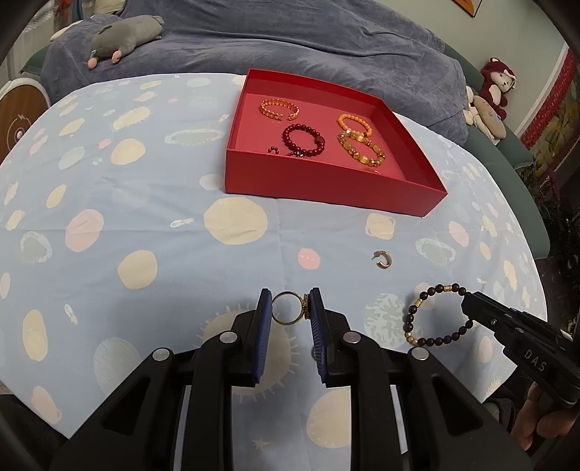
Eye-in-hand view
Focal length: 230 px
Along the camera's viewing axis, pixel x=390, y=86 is 78.2 cm out.
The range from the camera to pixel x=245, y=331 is 8.6 cm.
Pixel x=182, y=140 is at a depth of 22.6 cm.
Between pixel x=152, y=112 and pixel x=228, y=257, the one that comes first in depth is pixel x=228, y=257.
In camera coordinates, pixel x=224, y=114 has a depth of 27.1 cm.
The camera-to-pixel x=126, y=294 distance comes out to 13.0 cm.
